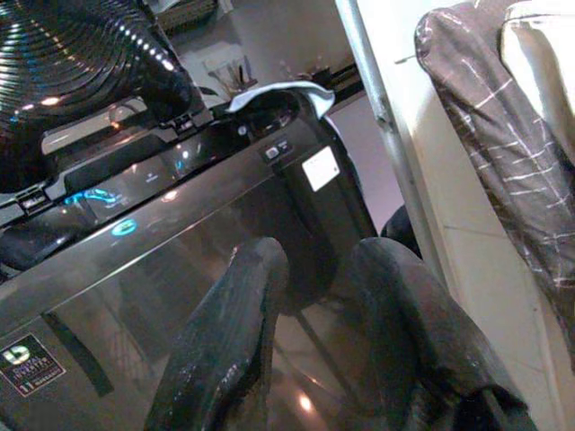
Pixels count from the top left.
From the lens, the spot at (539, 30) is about 11 inches away.
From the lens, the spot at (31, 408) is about 15 inches away.
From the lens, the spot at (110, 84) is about 26 inches away.
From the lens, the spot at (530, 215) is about 13 inches away.
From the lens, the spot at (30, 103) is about 24 inches away.
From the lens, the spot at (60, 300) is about 15 inches away.
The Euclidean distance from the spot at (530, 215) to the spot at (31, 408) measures 20 inches.
